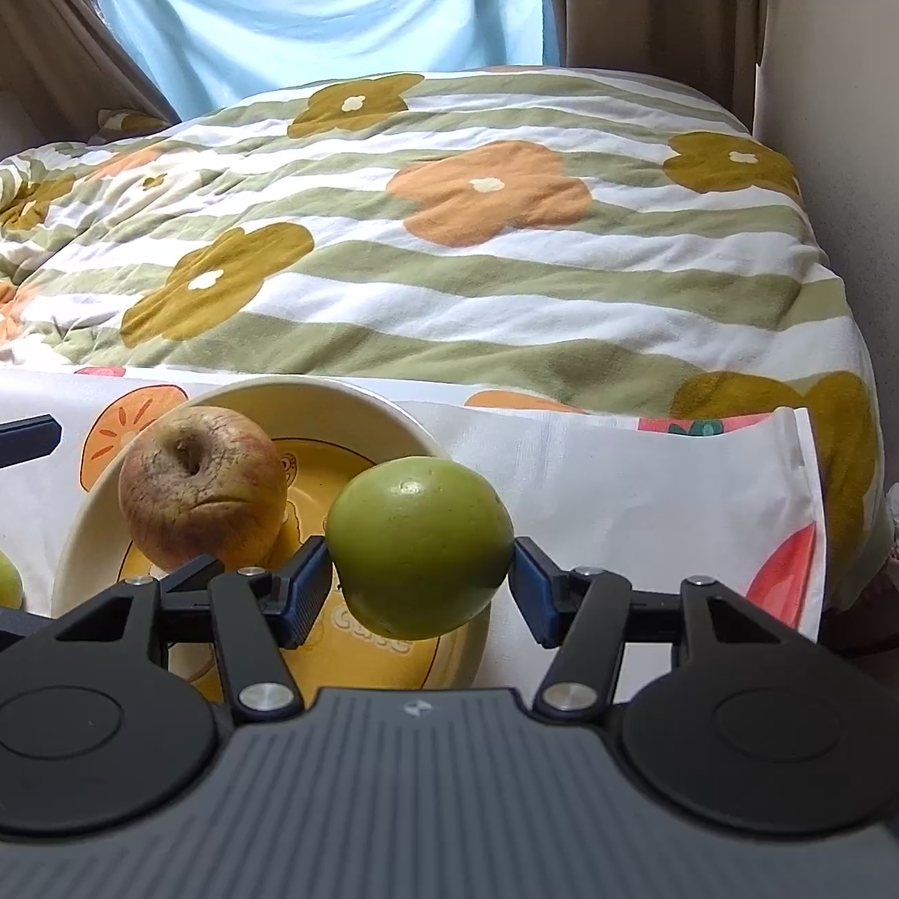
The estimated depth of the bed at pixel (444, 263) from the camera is 593 millimeters.
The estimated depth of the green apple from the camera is 120 millimeters.
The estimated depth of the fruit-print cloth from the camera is 223 millimeters.
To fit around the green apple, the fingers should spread 47 millimeters.
